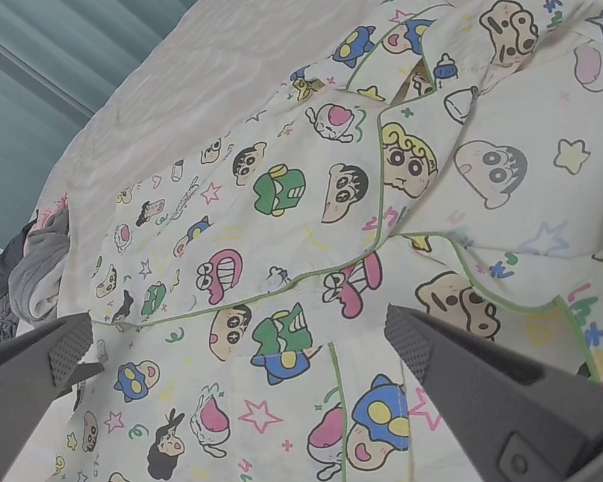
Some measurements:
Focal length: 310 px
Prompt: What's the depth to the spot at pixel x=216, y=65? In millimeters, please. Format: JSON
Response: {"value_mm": 482}

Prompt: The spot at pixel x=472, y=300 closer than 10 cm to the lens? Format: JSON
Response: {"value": false}

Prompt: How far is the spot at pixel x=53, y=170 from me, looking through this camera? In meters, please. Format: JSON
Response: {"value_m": 1.160}

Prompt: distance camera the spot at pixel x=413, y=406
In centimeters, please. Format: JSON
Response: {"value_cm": 16.1}

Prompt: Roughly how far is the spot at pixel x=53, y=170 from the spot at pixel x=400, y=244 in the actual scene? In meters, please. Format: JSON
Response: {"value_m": 1.592}

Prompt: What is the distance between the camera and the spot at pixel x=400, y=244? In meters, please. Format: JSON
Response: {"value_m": 0.190}

